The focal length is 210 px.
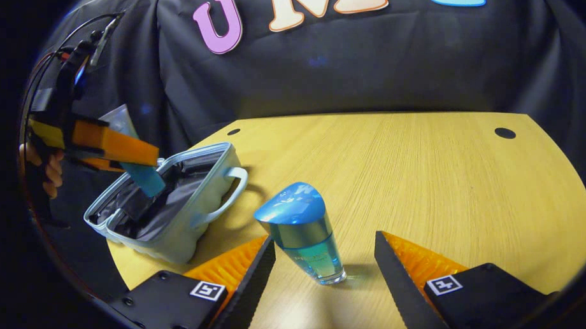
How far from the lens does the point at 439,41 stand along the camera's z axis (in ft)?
1.181

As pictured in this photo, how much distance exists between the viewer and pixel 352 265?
0.700ft

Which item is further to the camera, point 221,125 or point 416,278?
point 221,125

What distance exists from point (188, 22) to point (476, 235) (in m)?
1.284

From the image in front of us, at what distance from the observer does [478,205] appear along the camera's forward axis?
0.654 ft

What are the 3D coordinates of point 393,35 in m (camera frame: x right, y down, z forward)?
(0.266, -0.408, 0.416)

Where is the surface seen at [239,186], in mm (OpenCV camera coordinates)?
(-93, 43, 350)

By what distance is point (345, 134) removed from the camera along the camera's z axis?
1.678ft

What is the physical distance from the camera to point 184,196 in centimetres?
43.7

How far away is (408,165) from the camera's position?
33.6cm

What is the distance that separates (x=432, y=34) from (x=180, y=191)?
0.817 m

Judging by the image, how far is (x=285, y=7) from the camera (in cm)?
48.6

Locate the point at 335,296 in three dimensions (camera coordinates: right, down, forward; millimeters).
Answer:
(40, 168, 182)

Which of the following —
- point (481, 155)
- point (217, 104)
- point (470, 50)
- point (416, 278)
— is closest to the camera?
point (416, 278)

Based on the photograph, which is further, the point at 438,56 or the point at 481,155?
the point at 438,56

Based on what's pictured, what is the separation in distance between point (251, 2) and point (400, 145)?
2.420 ft

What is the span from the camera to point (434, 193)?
259 mm

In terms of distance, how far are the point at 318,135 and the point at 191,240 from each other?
42.4 cm

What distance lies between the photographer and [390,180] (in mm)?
321

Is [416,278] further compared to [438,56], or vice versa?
[438,56]

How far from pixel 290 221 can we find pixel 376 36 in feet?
1.963

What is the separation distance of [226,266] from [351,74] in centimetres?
61.9

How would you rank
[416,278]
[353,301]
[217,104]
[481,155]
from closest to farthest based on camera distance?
[416,278] → [353,301] → [481,155] → [217,104]
